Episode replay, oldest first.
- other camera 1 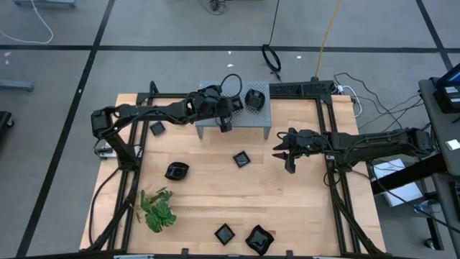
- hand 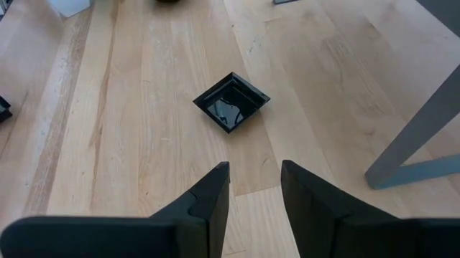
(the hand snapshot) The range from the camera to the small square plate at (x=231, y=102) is 0.27 m.
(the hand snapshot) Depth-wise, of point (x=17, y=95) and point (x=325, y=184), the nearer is point (x=325, y=184).
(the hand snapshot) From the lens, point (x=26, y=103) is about 0.31 m away.
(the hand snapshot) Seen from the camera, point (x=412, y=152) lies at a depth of 0.16 m.
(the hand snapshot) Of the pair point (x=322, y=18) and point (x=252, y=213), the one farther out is point (x=322, y=18).
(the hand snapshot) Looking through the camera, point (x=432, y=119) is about 0.13 m away.
